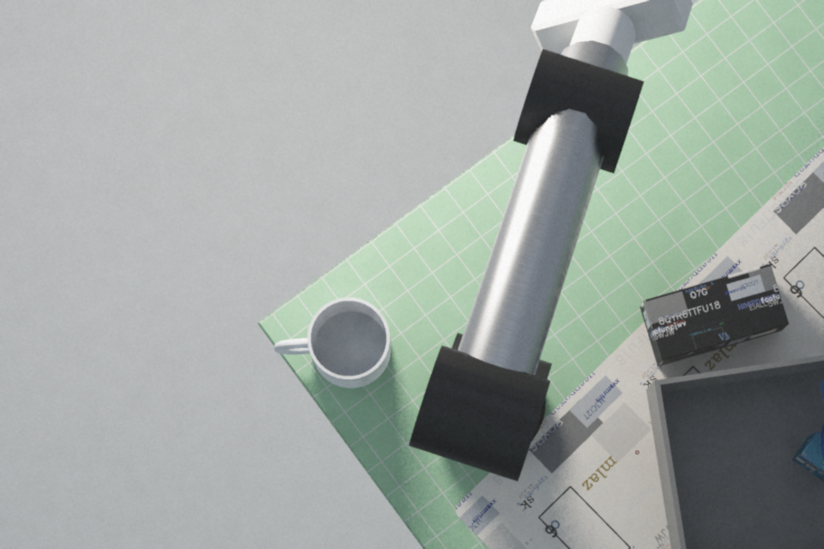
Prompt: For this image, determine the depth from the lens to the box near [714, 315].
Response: Around 3.22m.

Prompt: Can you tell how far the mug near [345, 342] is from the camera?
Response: Around 3.29m.

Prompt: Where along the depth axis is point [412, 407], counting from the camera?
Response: Around 3.29m.

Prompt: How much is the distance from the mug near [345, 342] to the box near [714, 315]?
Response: Around 0.39m.

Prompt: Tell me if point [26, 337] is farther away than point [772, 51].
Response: Yes.

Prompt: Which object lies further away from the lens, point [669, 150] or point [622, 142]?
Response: Point [669, 150].

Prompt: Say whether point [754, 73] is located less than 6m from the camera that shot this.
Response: Yes.

